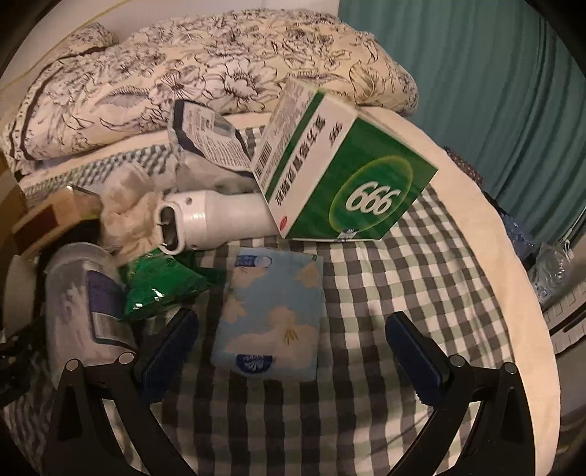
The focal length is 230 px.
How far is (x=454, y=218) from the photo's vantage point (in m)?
0.19

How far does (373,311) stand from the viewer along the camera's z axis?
0.14 meters

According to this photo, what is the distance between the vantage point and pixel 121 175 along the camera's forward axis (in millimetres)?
149

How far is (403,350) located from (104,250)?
19.0 cm

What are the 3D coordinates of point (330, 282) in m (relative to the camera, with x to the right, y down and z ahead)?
(0.025, 0.024, 0.151)

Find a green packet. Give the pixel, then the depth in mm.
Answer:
(160, 286), 111 mm

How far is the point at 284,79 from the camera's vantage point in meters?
0.32

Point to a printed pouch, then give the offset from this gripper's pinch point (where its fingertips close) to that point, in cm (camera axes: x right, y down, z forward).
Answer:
(208,135), offset (-8.1, -14.2, 5.7)

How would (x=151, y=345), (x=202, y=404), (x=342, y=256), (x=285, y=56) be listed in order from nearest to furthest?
(x=151, y=345) → (x=202, y=404) → (x=342, y=256) → (x=285, y=56)

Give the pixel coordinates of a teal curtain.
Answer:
(493,73)

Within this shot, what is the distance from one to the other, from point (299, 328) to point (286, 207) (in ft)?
0.21

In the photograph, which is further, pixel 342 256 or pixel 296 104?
pixel 342 256

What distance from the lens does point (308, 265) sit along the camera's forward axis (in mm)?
133

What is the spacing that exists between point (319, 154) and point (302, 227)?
0.04 metres

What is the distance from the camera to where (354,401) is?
0.333 ft

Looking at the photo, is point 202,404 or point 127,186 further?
point 127,186

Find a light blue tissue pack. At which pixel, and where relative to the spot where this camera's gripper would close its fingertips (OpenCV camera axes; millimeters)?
(274,307), offset (-11, -5, -14)

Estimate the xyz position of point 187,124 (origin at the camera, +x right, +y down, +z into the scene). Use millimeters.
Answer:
(-98, -113, 172)

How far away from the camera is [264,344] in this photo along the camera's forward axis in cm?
10.2

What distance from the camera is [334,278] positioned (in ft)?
0.50

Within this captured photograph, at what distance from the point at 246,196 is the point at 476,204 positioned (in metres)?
0.28
